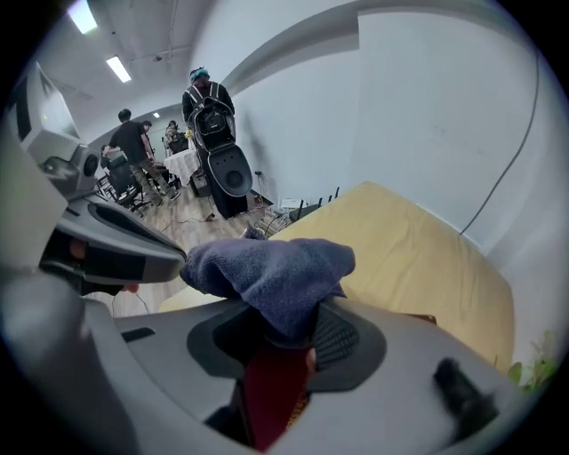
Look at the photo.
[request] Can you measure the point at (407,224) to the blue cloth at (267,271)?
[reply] 33.2 cm
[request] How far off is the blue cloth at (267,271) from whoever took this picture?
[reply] 7.9 cm
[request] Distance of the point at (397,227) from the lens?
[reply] 24.0 cm
